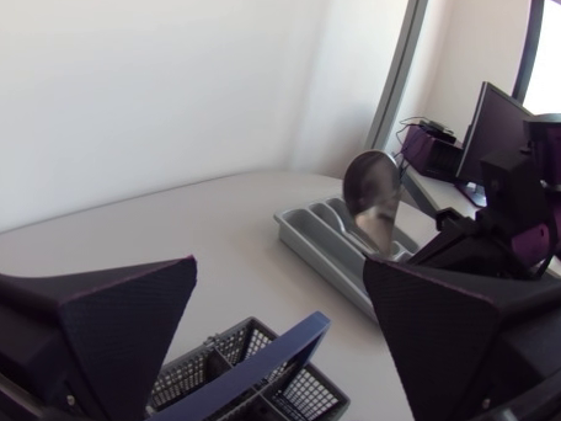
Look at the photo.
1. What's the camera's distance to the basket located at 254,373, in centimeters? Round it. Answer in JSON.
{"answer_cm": 15}
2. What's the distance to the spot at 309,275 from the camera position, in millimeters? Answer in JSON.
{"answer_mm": 546}
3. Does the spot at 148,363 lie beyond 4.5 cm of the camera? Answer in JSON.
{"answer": true}
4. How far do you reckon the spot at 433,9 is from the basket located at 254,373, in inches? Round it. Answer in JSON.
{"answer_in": 80}
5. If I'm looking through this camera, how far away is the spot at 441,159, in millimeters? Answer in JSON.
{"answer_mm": 1203}
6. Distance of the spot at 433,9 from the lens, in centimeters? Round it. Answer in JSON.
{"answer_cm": 124}
